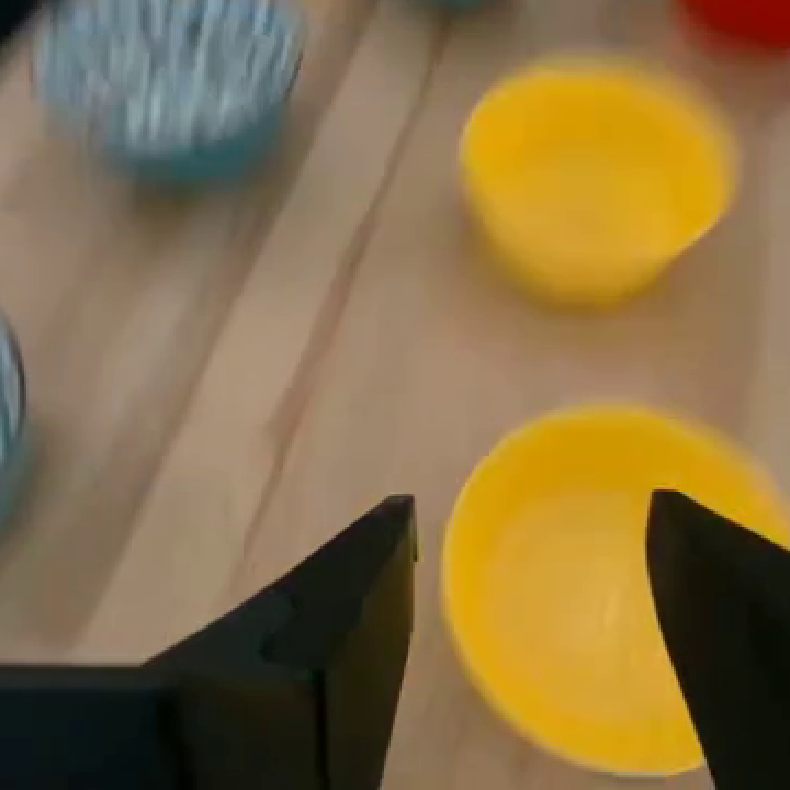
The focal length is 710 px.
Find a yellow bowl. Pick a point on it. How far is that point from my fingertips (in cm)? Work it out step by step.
Where the fingertips would meet: at (525, 519), depth: about 10.9 cm
Yellow bowl: at (549, 604), depth: about 25.1 cm
Ahead = object depth - fingertip depth = 25.1 - 10.9 = 14.2 cm
Right of the fingertips: about 2.2 cm
Down from the fingertips: about 5.5 cm
Straight-line distance = sqrt(ahead^2 + right^2 + down^2) = sqrt(14.2^2 + 2.2^2 + 5.5^2) = 15.4 cm
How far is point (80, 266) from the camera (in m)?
0.315
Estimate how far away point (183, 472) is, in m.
0.276
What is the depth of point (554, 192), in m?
0.343
